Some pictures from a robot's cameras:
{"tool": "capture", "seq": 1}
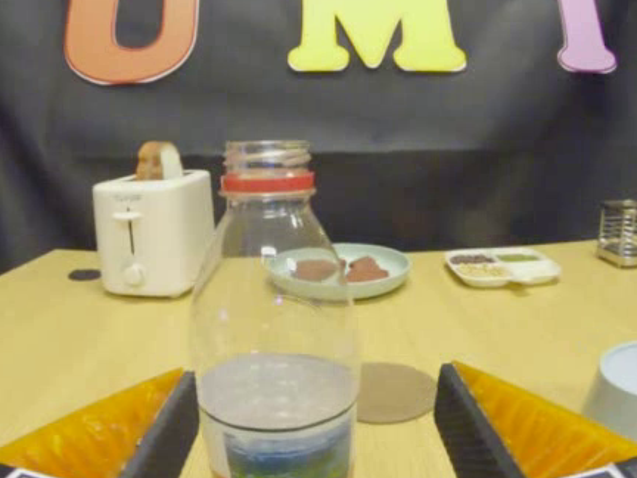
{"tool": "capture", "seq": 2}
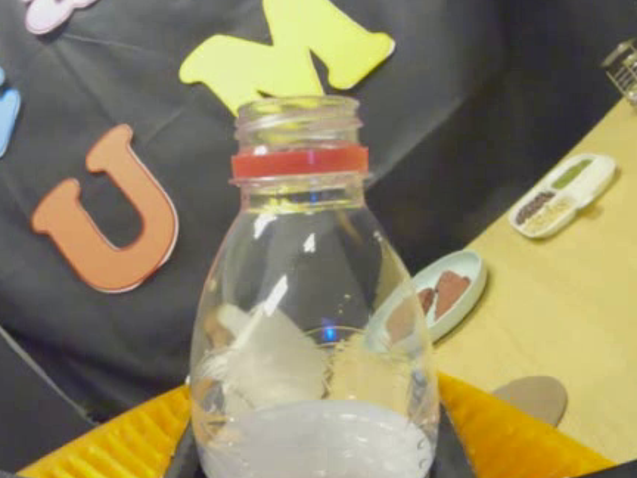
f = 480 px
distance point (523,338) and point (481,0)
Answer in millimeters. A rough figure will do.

Approximately 731 millimeters.

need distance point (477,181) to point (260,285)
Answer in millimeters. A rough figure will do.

Approximately 802 millimeters.

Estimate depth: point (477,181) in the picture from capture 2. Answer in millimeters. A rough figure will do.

Approximately 833 millimeters.

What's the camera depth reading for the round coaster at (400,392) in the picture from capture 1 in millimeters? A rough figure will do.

Approximately 351 millimeters.

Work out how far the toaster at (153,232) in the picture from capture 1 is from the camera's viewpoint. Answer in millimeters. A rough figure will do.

Approximately 579 millimeters.

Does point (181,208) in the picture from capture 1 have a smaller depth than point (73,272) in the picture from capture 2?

Yes.

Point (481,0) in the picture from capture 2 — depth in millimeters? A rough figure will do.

Approximately 785 millimeters.

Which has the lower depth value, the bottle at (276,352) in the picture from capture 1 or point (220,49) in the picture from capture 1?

The bottle at (276,352) in the picture from capture 1.

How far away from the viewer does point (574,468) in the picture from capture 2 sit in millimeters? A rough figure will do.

Approximately 84 millimeters.

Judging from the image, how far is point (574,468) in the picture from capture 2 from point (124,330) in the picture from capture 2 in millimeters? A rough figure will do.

Approximately 996 millimeters.

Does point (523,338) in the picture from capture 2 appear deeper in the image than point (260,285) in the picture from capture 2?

Yes.

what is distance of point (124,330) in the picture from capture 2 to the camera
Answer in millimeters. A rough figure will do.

Approximately 950 millimeters.

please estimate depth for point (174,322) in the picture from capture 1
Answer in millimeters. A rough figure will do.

Approximately 518 millimeters.

